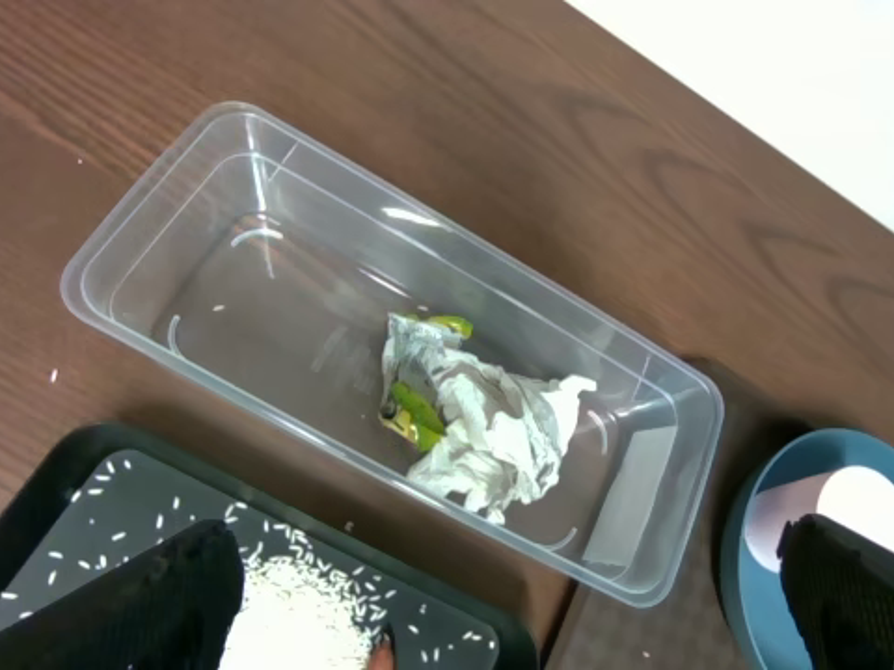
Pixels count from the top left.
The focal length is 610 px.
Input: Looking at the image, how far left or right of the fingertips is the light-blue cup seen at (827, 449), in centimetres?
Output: Probably 23 centimetres to the right.
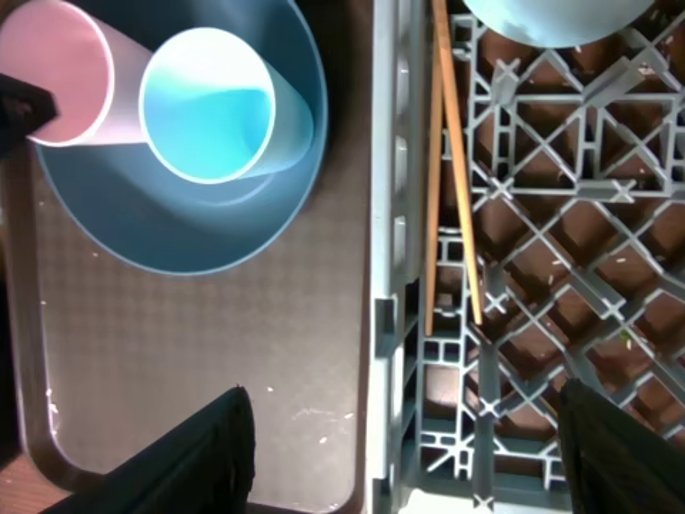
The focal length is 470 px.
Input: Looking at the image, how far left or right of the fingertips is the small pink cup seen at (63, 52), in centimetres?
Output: Probably 18 centimetres to the left.
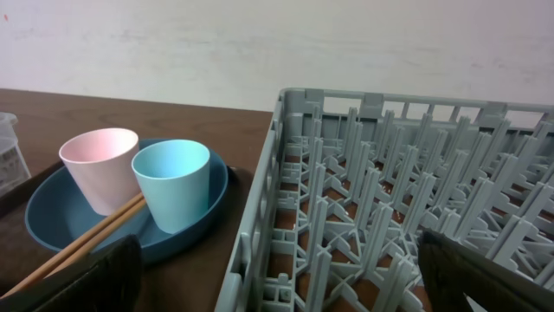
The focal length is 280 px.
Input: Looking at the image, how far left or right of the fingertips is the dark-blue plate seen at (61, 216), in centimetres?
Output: Probably 23 centimetres to the left.
